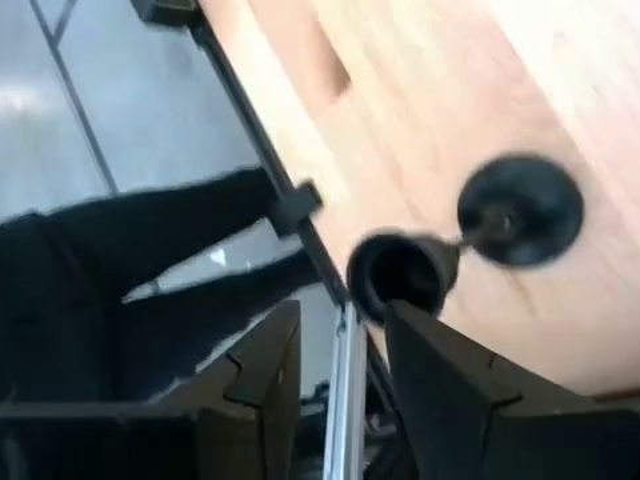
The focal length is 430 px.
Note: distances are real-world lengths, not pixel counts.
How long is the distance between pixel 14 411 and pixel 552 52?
271 mm

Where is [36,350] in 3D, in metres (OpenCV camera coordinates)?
(-0.393, 0.152, 0.572)

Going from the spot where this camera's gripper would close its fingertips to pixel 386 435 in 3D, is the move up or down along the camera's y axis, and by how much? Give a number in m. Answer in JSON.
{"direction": "down", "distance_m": 0.128}

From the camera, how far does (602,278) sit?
0.793ft

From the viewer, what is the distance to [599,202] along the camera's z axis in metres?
0.235

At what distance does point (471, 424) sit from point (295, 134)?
305mm

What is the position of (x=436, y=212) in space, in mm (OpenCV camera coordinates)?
(77, -18, 290)

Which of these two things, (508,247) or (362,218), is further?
(362,218)

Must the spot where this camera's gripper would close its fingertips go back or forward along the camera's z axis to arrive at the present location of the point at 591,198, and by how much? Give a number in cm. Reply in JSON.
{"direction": "forward", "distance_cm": 12.7}

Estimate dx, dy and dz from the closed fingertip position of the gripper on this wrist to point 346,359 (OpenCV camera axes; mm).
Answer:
(14, 73, 224)

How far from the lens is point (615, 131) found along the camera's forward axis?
224mm

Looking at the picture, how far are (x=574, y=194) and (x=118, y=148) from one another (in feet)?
6.266

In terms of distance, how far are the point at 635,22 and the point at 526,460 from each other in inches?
9.45

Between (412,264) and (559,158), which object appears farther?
(559,158)

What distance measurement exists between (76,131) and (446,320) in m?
2.185

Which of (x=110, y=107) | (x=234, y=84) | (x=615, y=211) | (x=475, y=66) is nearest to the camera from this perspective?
(x=615, y=211)

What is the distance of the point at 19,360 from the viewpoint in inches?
21.83

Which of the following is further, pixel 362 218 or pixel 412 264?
pixel 362 218

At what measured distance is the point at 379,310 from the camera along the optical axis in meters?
0.136

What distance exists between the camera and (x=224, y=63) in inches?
14.65

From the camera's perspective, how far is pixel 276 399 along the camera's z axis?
67 mm

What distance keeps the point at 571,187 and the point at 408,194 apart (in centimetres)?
9.6

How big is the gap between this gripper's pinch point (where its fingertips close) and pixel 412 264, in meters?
0.039

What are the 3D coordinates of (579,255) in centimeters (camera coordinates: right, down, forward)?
(14.4, 0.9, 24.6)

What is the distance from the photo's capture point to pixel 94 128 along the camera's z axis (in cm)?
190.3

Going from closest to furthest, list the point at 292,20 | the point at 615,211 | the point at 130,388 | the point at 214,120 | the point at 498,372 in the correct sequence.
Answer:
the point at 498,372
the point at 615,211
the point at 292,20
the point at 130,388
the point at 214,120

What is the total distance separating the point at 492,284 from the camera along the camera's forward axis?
0.278 meters
